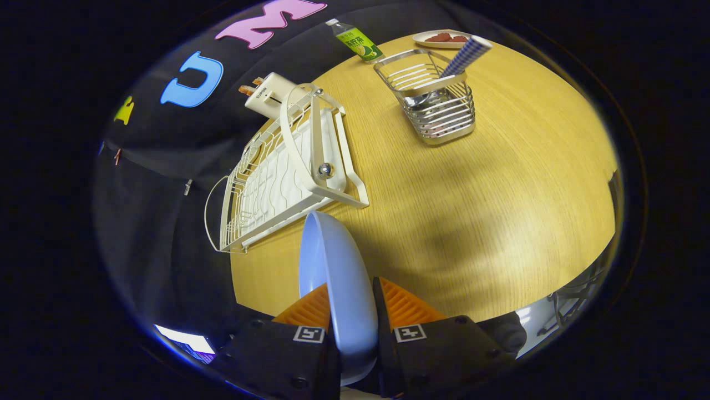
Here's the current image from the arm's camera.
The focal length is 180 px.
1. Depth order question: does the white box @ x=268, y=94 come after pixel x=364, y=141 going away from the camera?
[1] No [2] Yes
[2] Yes
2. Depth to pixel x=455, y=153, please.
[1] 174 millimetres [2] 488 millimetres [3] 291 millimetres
[1] 174 millimetres
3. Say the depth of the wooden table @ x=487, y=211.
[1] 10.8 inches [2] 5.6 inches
[2] 5.6 inches
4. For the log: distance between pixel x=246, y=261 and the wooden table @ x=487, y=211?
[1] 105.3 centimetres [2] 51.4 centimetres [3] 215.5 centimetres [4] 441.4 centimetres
[2] 51.4 centimetres
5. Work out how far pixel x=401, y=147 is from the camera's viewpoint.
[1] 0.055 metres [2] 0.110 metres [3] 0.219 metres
[3] 0.219 metres
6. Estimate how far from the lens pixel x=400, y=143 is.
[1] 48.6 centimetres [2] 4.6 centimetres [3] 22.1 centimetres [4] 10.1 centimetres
[3] 22.1 centimetres
